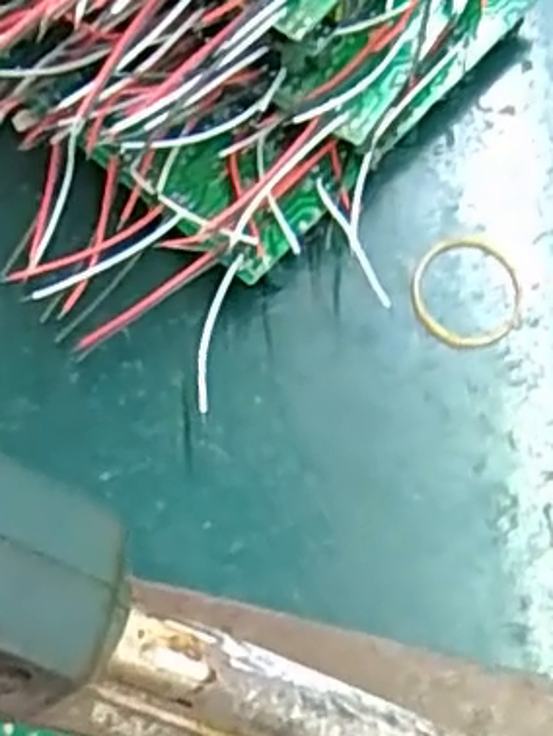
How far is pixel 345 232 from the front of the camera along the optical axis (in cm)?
26.5

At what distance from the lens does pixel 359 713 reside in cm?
17.2

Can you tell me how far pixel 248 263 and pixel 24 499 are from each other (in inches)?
5.15

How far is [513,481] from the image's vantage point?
0.854 feet

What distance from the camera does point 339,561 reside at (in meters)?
0.255

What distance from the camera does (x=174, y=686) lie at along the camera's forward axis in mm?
160

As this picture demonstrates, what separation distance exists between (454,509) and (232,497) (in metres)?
0.053

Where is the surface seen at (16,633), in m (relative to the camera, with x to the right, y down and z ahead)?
(-0.032, 0.033, 0.138)

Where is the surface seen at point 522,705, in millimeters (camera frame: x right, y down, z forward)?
(52, 72, 228)

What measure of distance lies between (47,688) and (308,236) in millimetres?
159

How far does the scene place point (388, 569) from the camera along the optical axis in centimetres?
25.4

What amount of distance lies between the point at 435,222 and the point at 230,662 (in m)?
0.155

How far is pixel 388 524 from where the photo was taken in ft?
0.846

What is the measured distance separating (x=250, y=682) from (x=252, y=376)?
0.388ft

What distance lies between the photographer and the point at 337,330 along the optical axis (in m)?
0.277

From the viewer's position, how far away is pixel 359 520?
259 mm

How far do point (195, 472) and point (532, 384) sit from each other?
0.281 ft

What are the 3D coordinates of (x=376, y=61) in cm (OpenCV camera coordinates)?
(2.4, -7.4, 26.3)
